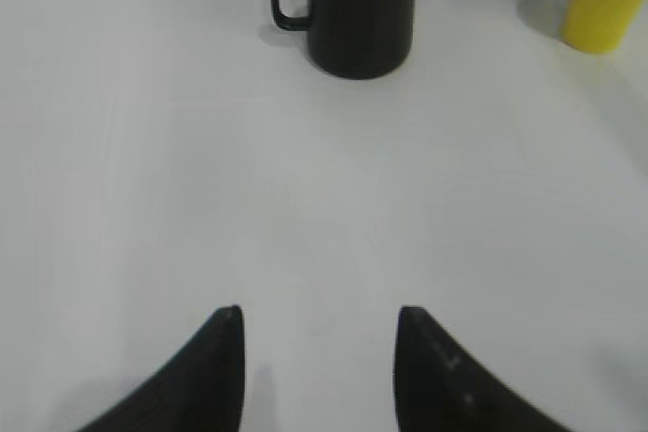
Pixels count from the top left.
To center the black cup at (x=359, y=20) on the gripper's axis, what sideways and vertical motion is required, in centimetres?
3.6 cm to the right and 5.8 cm up.

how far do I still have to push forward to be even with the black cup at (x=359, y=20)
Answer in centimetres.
31.5 cm.

